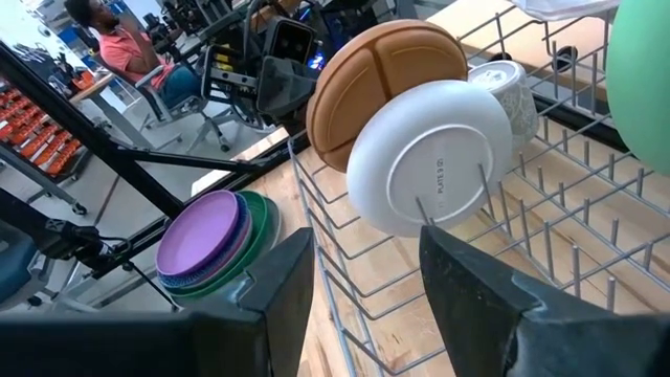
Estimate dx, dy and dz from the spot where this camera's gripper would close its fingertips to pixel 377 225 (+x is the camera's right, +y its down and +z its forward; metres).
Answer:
(0.035, 0.022, 0.264)

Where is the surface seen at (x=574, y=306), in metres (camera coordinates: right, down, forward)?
(0.043, 0.021, 0.061)

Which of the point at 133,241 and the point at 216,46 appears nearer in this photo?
the point at 216,46

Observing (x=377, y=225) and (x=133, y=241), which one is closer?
(x=377, y=225)

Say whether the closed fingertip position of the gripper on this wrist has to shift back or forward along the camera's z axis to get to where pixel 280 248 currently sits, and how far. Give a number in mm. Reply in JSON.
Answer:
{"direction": "back", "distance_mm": 20}

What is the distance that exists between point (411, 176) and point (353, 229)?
24.3 cm

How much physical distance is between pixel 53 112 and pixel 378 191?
658mm

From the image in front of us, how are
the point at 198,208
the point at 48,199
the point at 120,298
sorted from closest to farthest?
the point at 198,208
the point at 120,298
the point at 48,199

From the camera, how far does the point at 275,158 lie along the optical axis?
0.827 m

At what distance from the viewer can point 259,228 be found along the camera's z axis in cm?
63.9

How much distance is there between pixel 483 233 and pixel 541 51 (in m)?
0.445

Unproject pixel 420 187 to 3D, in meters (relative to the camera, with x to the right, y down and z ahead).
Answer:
(0.086, 0.000, 0.349)

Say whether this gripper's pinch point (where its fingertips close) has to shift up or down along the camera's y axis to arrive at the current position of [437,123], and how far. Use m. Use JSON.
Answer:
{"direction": "up", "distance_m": 0.081}

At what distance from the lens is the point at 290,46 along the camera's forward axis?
0.399 m

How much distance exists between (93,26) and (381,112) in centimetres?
324.9

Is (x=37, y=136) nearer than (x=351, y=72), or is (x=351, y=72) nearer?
(x=351, y=72)

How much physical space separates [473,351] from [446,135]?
282 millimetres

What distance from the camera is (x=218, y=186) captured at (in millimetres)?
882

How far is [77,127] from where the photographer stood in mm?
663

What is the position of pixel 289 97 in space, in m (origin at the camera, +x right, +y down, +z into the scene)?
(-0.048, -0.093, 0.350)

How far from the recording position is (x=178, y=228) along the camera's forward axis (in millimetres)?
708

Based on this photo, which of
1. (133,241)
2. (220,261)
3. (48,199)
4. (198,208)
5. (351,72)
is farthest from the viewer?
(48,199)

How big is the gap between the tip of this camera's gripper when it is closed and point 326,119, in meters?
0.233

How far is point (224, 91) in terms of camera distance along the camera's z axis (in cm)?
36.8

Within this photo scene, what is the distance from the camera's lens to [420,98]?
323 millimetres

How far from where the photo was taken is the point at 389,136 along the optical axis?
32.4cm

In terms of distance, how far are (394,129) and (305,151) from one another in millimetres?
519
